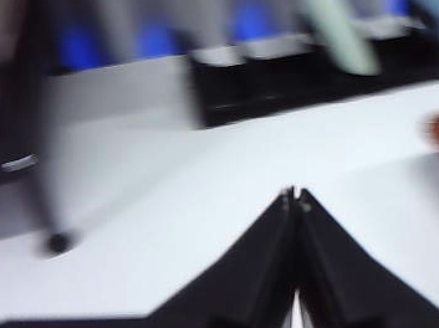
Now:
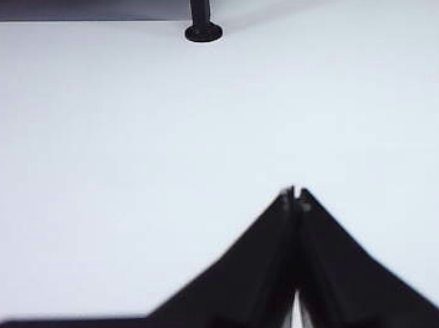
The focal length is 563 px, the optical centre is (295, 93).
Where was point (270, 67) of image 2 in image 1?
[119, 268]
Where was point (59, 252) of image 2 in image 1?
out of view
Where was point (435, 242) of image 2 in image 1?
out of view
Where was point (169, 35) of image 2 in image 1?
[22, 251]
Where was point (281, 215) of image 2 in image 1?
on the gripper
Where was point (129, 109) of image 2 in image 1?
out of view
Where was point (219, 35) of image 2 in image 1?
[69, 241]
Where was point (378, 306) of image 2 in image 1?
on the gripper
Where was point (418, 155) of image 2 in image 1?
out of view
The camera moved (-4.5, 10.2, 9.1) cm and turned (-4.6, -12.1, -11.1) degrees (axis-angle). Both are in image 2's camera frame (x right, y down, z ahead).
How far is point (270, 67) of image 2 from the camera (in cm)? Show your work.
In image 1: (119, 268)
Lens distortion: small
Without the rotation = (119, 268) rotated by (4.6, 12.1, 11.1) degrees = (221, 189)
Parallax in y = 189 - 67 = 122 px
Pixels from centre = 189 - 93 = 96 px
Depth = (focal length · move down - pixels from centre · move ahead) / parallax = (563 · 10.2 - 96 · 9.1) / 122 = (5742.6 - 873.6) / 122 = 4869 / 122 = 39.9 cm
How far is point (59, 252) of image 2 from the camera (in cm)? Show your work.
In image 1: out of view, so can't triangulate
Depth ≈ 25.8 cm
